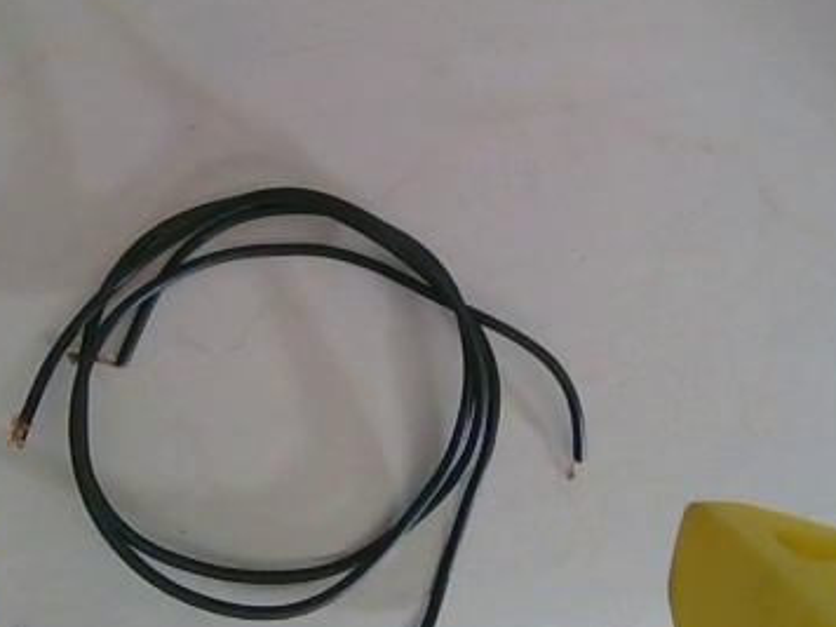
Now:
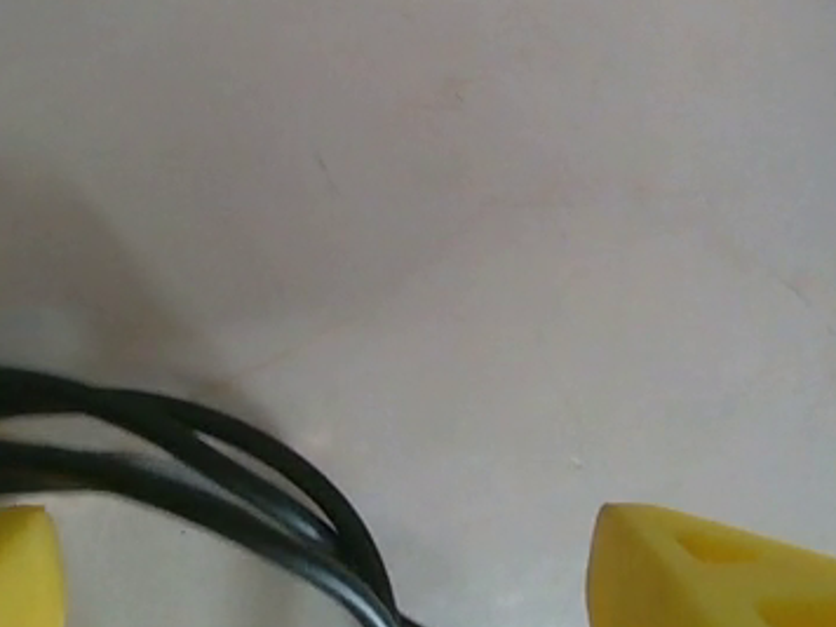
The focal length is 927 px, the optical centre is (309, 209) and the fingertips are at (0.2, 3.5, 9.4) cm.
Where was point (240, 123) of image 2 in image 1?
[346, 96]
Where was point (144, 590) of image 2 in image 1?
[346, 304]
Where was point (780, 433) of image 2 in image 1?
[742, 239]
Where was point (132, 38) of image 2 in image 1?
[296, 70]
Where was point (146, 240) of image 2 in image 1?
[317, 147]
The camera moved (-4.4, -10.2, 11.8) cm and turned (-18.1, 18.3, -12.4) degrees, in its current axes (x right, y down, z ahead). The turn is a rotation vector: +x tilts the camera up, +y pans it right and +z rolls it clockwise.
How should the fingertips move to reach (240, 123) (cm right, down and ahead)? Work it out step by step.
In image 1: (346, 96)
Lens distortion: small
With the camera's turn undone = (346, 96) rotated by (18.1, -18.3, 12.4) degrees = (94, -257)
Parallax in y = -257 - 123 = -380 px
Pixels from centre = -257 - 209 = -466 px
Depth = (focal length * move down - pixels from centre * move ahead) / parallax = (927 * (-10.2) - (-466) * 11.8) / (-380) = (-9455.4 - (-5498.8)) / (-380) = -3956.6 / (-380) = 10.4 cm
Right of the camera = (x - centre x) * depth / focal length = (240 - 309) * 10.4 / 927 = -0.8 cm
Down from the camera = (y - centre y) * depth / focal length = (123 - 209) * 10.4 / 927 = -1.0 cm
Offset = (right, down, depth) - fingertips = (-0.8, -1.0, 10.4) - (0.2, 3.5, 9.4) = (-1.0, -4.5, 1.0) cm
Would the fingertips close on that exact spot? no
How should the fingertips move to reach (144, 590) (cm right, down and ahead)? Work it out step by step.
In image 1: (346, 304)
Lens distortion: small
With the camera's turn undone = (346, 304) rotated by (18.1, -18.3, 12.4) degrees = (51, -23)
Parallax in y = -23 - 590 = -613 px
Pixels from centre = -23 - 209 = -232 px
Depth = (focal length * move down - pixels from centre * move ahead) / parallax = (927 * (-10.2) - (-232) * 11.8) / (-613) = (-9455.4 - (-2737.6)) / (-613) = -6717.8 / (-613) = 11.0 cm
Right of the camera = (x - centre x) * depth / focal length = (144 - 309) * 11.0 / 927 = -2.0 cm
Down from the camera = (y - centre y) * depth / focal length = (590 - 209) * 11.0 / 927 = 4.5 cm
Offset = (right, down, depth) - fingertips = (-2.0, 4.5, 11.0) - (0.2, 3.5, 9.4) = (-2.2, 1.0, 1.6) cm
Would the fingertips close on that exact spot? maybe
